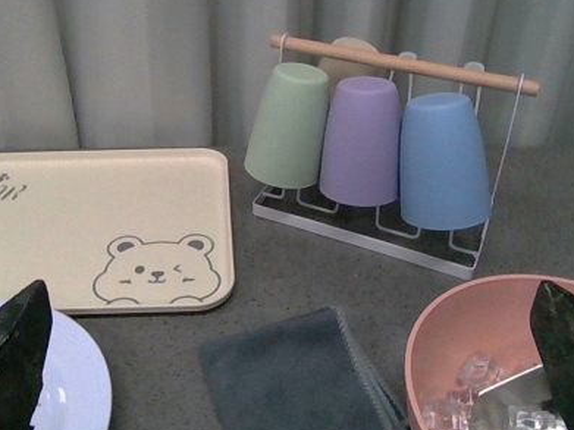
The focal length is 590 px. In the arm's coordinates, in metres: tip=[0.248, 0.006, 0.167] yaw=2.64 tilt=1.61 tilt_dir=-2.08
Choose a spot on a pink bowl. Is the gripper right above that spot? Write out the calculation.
Pink bowl: at (483, 314)
Where the gripper would land: below the picture
Error right in the picture ≈ 0.161 m
Error up in the picture ≈ 0.229 m
Picture right, in the arm's axes = (cos(yaw), sin(yaw)) = (cos(2.64), sin(2.64)) = (-0.877, 0.481)
Picture up, in the arm's axes = (-sin(yaw), cos(yaw)) = (-0.481, -0.877)
Move = error right · picture right + error up · picture up = 0.161 · (-0.877, 0.481) + 0.229 · (-0.481, -0.877) = (-0.251, -0.123) m
Target = tip + move = (0.248, 0.006) + (-0.251, -0.123) = (-0.003, -0.117) m
Length of the move = √((-0.251)² + (-0.123)²) = 0.280 m
Lined up (within 0.02 m)? 0.280 ≥ 0.02, so no
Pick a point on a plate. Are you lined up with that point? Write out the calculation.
Plate: at (75, 402)
Where the gripper would land: below the picture
Error right in the picture ≈ -0.121 m
Error up in the picture ≈ 0.197 m
Picture right, in the arm's axes = (cos(yaw), sin(yaw)) = (cos(2.64), sin(2.64)) = (-0.877, 0.481)
Picture up, in the arm's axes = (-sin(yaw), cos(yaw)) = (-0.481, -0.877)
Move = error right · picture right + error up · picture up = -0.121 · (-0.877, 0.481) + 0.197 · (-0.481, -0.877) = (0.011, -0.231) m
Target = tip + move = (0.248, 0.006) + (0.011, -0.231) = (0.259, -0.225) m
Length of the move = √(0.011² + (-0.231)²) = 0.231 m
Lined up (within 0.02 m)? 0.231 ≥ 0.02, so no
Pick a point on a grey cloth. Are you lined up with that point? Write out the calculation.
Grey cloth: at (307, 410)
Where the gripper would land: below the picture
Error right in the picture ≈ 0.039 m
Error up in the picture ≈ 0.206 m
Picture right, in the arm's axes = (cos(yaw), sin(yaw)) = (cos(2.64), sin(2.64)) = (-0.877, 0.481)
Picture up, in the arm's axes = (-sin(yaw), cos(yaw)) = (-0.481, -0.877)
Move = error right · picture right + error up · picture up = 0.039 · (-0.877, 0.481) + 0.206 · (-0.481, -0.877) = (-0.133, -0.162) m
Target = tip + move = (0.248, 0.006) + (-0.133, -0.162) = (0.115, -0.156) m
Length of the move = √((-0.133)² + (-0.162)²) = 0.210 m
Lined up (within 0.02 m)? 0.210 ≥ 0.02, so no
